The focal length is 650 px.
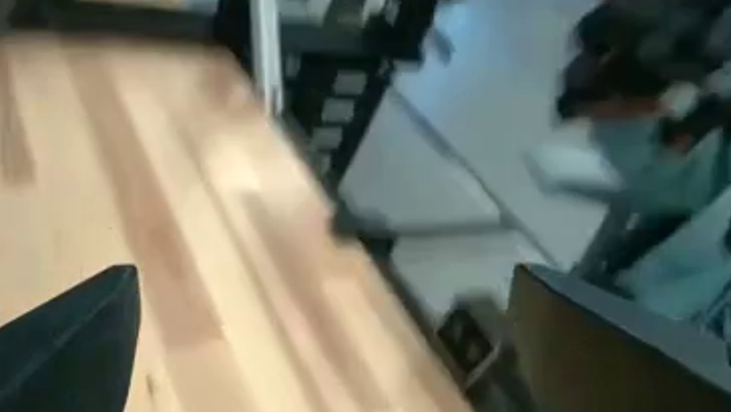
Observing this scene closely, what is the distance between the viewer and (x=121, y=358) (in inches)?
3.58

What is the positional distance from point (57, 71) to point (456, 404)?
432 mm

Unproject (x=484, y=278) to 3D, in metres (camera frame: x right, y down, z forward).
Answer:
(0.360, 0.222, 2.091)

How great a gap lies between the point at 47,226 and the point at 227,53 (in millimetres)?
348

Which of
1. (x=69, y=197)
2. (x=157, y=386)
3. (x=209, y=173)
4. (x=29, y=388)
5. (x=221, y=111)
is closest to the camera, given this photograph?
(x=29, y=388)

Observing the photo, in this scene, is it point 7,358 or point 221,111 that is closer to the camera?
point 7,358

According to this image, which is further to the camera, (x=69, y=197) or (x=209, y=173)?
(x=209, y=173)

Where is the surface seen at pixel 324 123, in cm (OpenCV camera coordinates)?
(-5.5, -10.5, 83.1)

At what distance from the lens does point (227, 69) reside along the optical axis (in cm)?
67.0

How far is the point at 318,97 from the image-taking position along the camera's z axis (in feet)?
2.624

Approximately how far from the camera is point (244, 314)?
0.422m

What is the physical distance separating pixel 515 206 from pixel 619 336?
248.3 cm

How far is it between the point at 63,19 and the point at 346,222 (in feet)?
1.112

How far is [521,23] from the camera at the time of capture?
447.3cm

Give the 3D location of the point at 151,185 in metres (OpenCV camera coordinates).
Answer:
(-0.164, -0.015, 0.483)

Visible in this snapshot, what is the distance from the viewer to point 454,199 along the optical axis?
7.865 feet

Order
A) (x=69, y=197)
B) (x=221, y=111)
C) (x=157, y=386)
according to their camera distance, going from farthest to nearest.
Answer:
1. (x=221, y=111)
2. (x=69, y=197)
3. (x=157, y=386)

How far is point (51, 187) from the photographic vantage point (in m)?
0.438

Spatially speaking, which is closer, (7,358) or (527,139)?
(7,358)

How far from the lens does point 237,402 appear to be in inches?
14.56

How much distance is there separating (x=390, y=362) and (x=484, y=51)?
3526mm

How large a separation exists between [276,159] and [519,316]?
482 millimetres

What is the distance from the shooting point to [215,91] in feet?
2.059
